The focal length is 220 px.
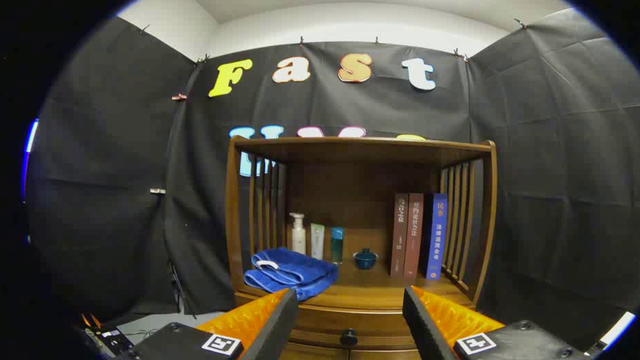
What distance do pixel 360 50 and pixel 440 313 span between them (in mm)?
1713

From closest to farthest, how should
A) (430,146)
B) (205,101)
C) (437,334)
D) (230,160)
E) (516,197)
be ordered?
(437,334)
(430,146)
(230,160)
(516,197)
(205,101)

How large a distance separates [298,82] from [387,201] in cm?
106.5

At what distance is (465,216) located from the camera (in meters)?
0.47

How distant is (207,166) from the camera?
1.22 metres

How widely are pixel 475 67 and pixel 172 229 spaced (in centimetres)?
230.6

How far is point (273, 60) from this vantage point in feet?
4.52

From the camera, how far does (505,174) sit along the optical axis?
2.626ft

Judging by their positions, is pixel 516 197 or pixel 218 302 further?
pixel 218 302

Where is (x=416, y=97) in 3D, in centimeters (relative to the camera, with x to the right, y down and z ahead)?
(56.8, -60.1, 121.5)

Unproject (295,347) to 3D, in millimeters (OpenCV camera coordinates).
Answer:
(-74, 413, 358)

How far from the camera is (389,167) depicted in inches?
29.06

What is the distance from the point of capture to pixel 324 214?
765 millimetres

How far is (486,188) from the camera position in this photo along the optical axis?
0.37 metres

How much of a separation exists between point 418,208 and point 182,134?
56.33 inches

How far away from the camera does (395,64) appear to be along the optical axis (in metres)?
1.28

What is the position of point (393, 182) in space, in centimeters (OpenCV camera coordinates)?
(24.5, 0.8, 72.8)

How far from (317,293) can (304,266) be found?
8.2 cm

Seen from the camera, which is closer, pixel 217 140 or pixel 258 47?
pixel 217 140

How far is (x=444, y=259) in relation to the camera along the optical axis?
0.54 m

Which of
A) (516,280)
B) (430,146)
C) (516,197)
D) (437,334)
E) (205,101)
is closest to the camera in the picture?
(437,334)

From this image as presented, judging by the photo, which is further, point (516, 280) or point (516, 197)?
point (516, 197)

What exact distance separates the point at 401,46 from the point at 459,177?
1382 millimetres
